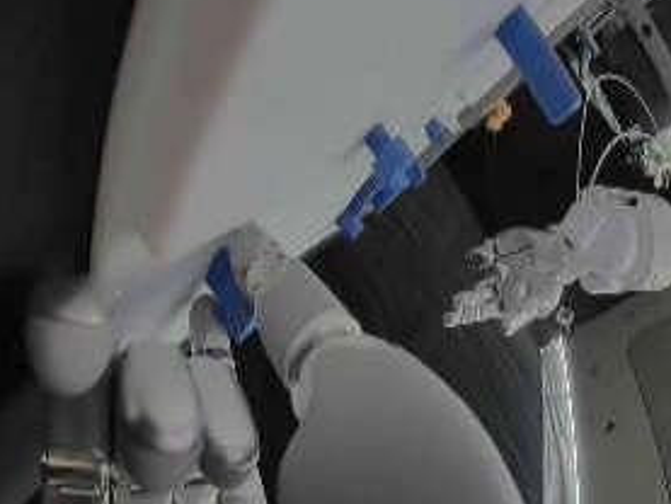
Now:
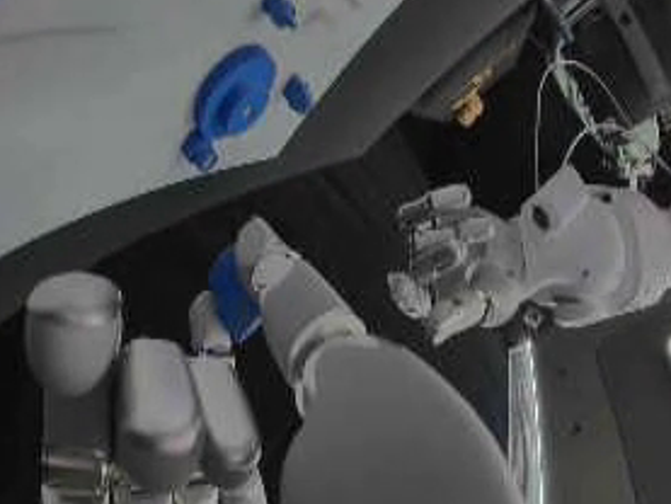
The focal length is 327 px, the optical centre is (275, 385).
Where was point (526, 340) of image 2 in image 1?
[558, 339]
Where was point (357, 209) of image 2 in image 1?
[397, 222]
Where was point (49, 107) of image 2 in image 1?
[295, 222]
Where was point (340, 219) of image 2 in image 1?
[383, 234]
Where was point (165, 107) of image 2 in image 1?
[339, 206]
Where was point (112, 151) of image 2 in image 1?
[301, 240]
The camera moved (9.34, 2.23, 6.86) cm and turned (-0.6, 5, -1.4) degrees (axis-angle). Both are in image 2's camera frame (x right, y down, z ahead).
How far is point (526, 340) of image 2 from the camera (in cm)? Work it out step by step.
Match in image 1: (558, 339)
Lens distortion: too large to triangulate
Estimated depth: about 238.5 cm
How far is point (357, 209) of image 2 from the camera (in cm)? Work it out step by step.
Match in image 1: (397, 222)
Lens distortion: too large to triangulate
Estimated depth: about 133.2 cm
